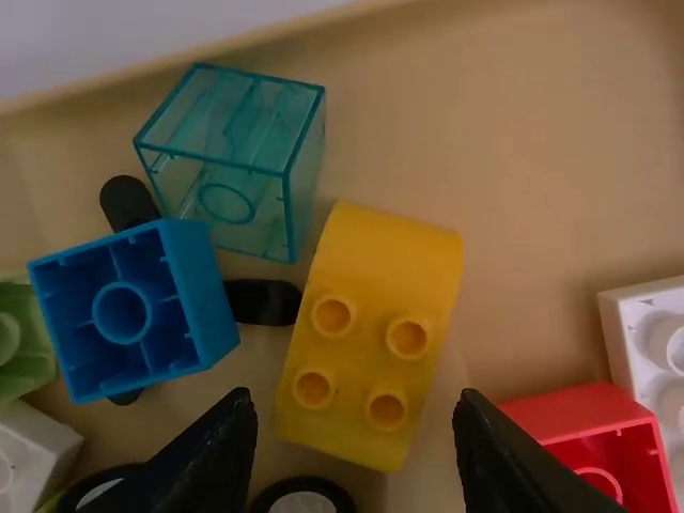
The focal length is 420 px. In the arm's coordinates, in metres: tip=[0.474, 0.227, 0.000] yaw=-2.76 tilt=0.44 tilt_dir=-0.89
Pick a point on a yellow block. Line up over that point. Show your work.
Yellow block: at (358, 354)
Where the gripper would land: (353, 411)
Gap right in the picture ~ 0.002 m
Gap up in the picture ~ 0.014 m
Picture right, in the arm's axes = (cos(yaw), sin(yaw)) = (cos(-2.76), sin(-2.76)) = (-0.928, -0.372)
Picture up, in the arm's axes = (-sin(yaw), cos(yaw)) = (0.372, -0.928)
Move = gap right * picture right + gap up * picture up = 0.002 * (-0.928, -0.372) + 0.014 * (0.372, -0.928) = (0.003, -0.014) m
New position = tip + move = (0.474, 0.227) + (0.003, -0.014) = (0.477, 0.213) m
Distance to move = sqrt(0.003**2 + (-0.014)**2) = 0.014 m
Lined up to begin with (within 0.02 m)? 0.014 < 0.02, so yes
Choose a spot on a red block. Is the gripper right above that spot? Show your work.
Red block: at (583, 429)
Where the gripper would land: (353, 411)
Gap right in the picture ~ 0.050 m
Gap up in the picture ~ -0.002 m
Picture right, in the arm's axes = (cos(yaw), sin(yaw)) = (cos(-2.76), sin(-2.76)) = (-0.928, -0.372)
Picture up, in the arm's axes = (-sin(yaw), cos(yaw)) = (0.372, -0.928)
Move = gap right * picture right + gap up * picture up = 0.050 * (-0.928, -0.372) + (-0.002) * (0.372, -0.928) = (-0.047, -0.017) m
New position = tip + move = (0.474, 0.227) + (-0.047, -0.017) = (0.427, 0.210) m
Distance to move = sqrt((-0.047)**2 + (-0.017)**2) = 0.050 m
Lined up (within 0.02 m)? 0.050 >= 0.02, so no
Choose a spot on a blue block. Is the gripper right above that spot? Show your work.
Blue block: at (143, 310)
Where the gripper would land: (353, 411)
Gap right in the picture ~ -0.045 m
Gap up in the picture ~ 0.025 m
Picture right, in the arm's axes = (cos(yaw), sin(yaw)) = (cos(-2.76), sin(-2.76)) = (-0.928, -0.372)
Picture up, in the arm's axes = (-sin(yaw), cos(yaw)) = (0.372, -0.928)
Move = gap right * picture right + gap up * picture up = -0.045 * (-0.928, -0.372) + 0.025 * (0.372, -0.928) = (0.051, -0.006) m
New position = tip + move = (0.474, 0.227) + (0.051, -0.006) = (0.525, 0.221) m
Distance to move = sqrt(0.051**2 + (-0.006)**2) = 0.051 m
Lined up (within 0.02 m)? 0.051 >= 0.02, so no
